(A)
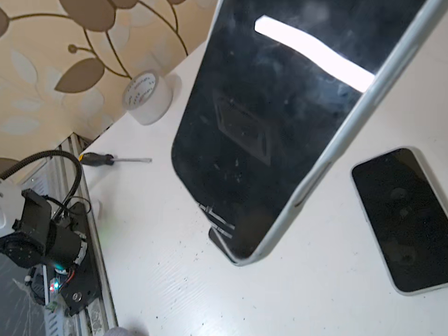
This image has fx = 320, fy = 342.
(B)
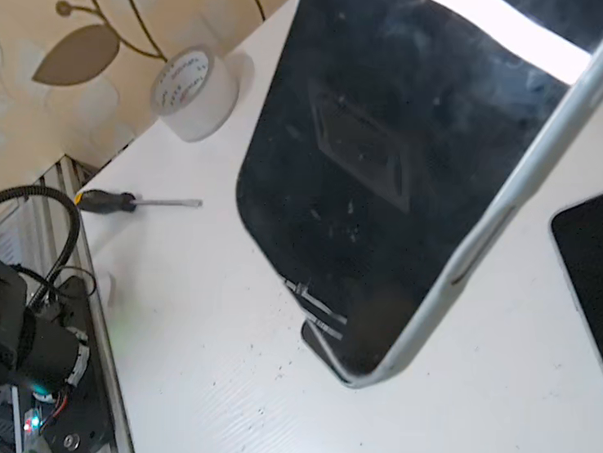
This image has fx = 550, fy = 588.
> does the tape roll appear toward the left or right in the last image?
Left.
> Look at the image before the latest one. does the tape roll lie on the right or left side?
Left.
